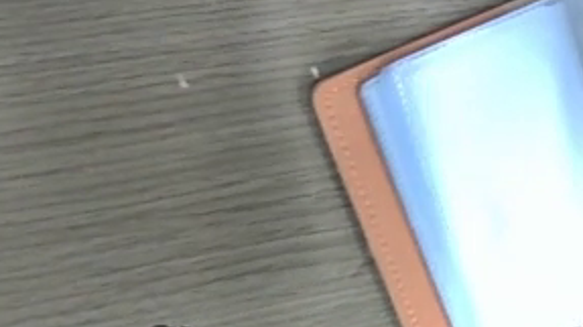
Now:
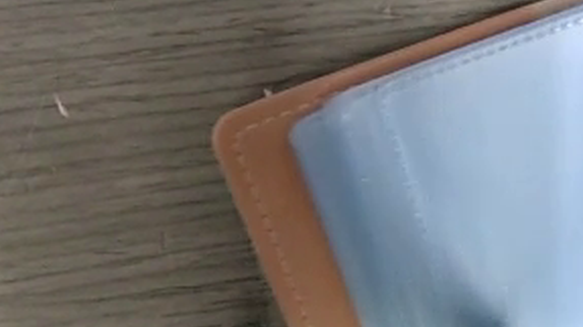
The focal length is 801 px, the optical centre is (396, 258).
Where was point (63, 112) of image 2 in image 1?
[184, 85]
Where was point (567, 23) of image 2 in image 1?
[501, 19]
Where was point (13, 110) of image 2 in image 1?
[152, 85]
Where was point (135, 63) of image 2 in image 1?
[231, 52]
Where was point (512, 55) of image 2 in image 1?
[468, 40]
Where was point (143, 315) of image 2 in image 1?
[234, 223]
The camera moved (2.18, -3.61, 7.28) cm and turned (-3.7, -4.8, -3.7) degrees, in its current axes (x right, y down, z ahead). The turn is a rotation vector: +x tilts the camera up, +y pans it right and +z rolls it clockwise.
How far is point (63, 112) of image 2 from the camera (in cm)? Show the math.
Same point in image 1: (184, 85)
Lens distortion: small
With the camera's turn undone = (184, 85) rotated by (3.7, 4.8, 3.7) degrees = (265, 22)
Parallax in x = 265 - 63 = 202 px
Pixels from centre = 265 - 396 = -131 px
Depth = (focal length * move right - pixels from centre * move ahead) / parallax = (801 * 2.18 - (-131) * 7.28) / 202 = (1746.18 - (-953.68)) / 202 = 2699.86 / 202 = 13.4 cm
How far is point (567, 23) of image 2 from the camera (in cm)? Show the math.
Same point in image 1: (501, 19)
Lens distortion: small
With the camera's turn undone = (501, 19) rotated by (3.7, 4.8, 3.7) degrees = (591, -33)
Parallax in y = -33 - 23 = -56 px
Pixels from centre = -33 - 258 = -291 px
Depth = (focal length * move down - pixels from centre * move ahead) / parallax = (801 * (-3.61) - (-291) * 7.28) / (-56) = (-2891.61 - (-2118.48)) / (-56) = -773.13 / (-56) = 13.8 cm
